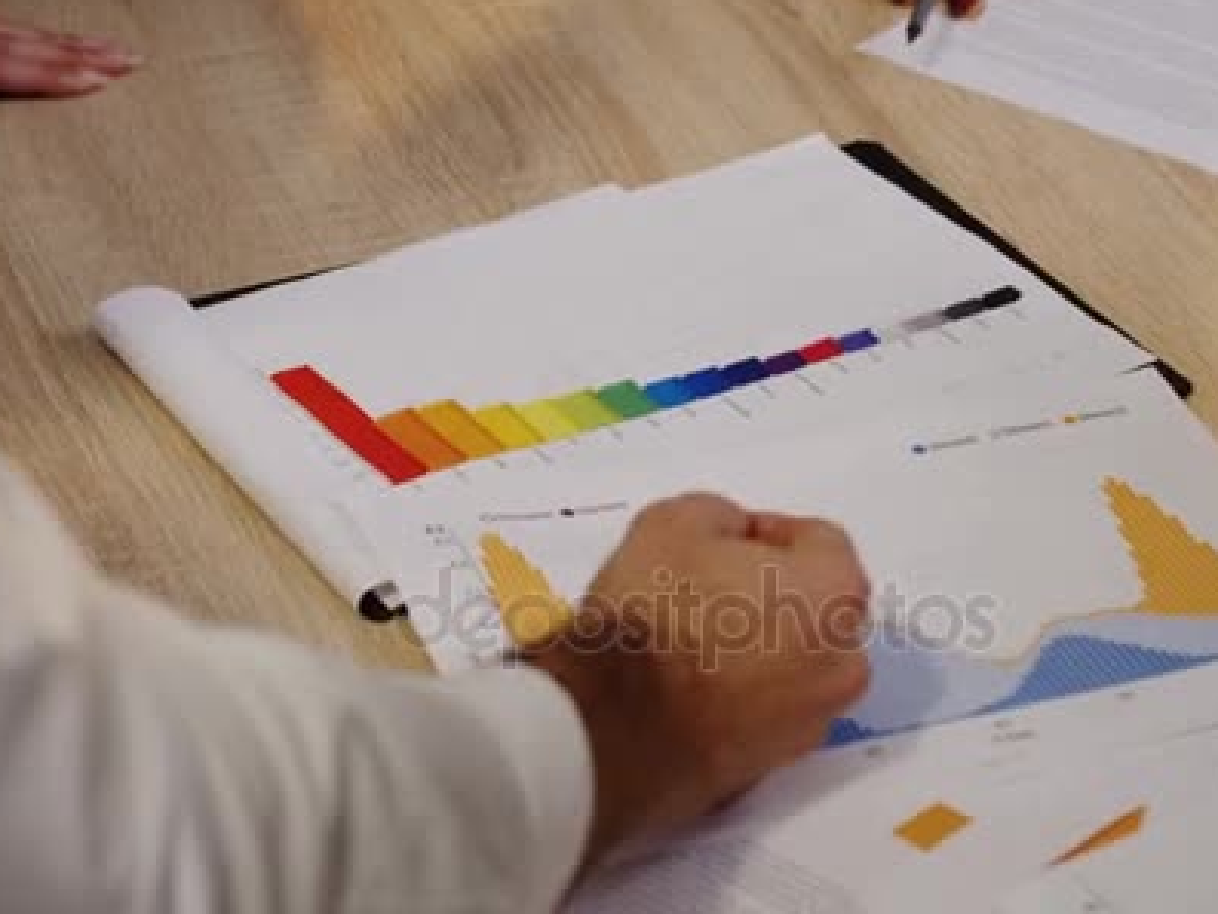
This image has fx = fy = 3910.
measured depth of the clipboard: 1.21 m
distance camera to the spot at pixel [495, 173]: 1.21 m
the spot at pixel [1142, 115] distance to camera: 1.25 m
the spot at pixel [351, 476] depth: 1.07 m
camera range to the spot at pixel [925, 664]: 1.02 m
